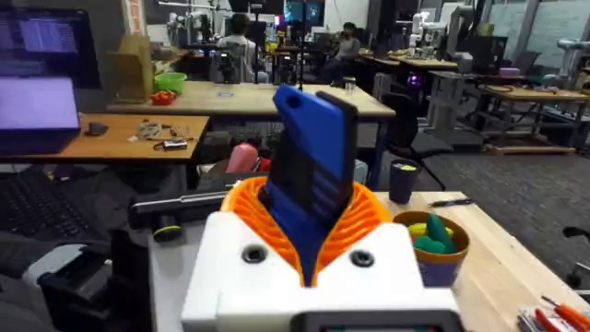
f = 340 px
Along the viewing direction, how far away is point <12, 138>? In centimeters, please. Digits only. 142.6
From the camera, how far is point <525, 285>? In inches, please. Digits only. 25.2
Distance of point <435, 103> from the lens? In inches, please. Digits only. 153.1
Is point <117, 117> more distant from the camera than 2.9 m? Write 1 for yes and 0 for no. 0
